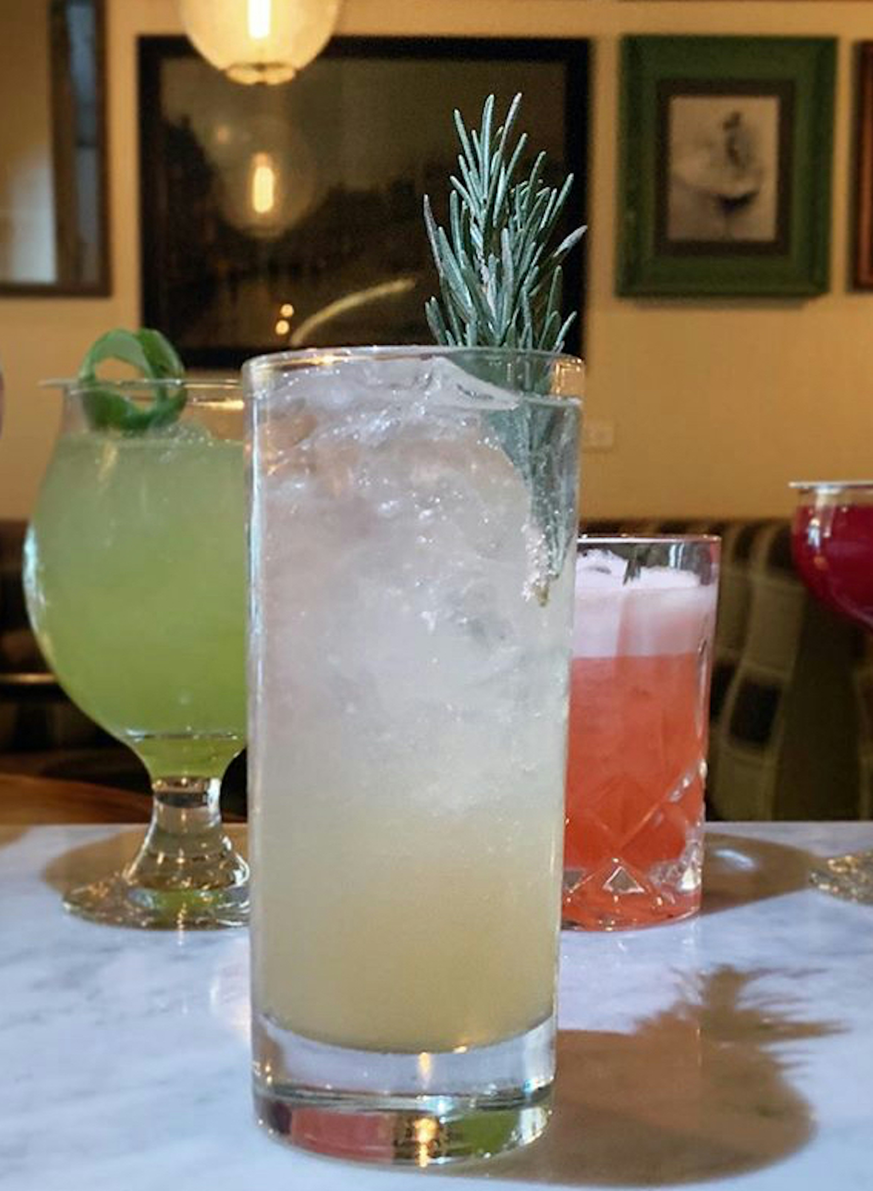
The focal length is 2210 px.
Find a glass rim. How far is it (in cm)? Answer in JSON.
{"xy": [400, 355], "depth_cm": 39.9}
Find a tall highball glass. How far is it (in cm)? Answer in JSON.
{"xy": [411, 741], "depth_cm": 40.2}
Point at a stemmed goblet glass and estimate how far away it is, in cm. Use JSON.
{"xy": [153, 623], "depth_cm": 57.1}
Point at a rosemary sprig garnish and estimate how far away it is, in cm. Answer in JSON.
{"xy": [510, 306], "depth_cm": 43.1}
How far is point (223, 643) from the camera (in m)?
0.572
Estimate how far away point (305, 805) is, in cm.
40.6
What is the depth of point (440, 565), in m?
0.402
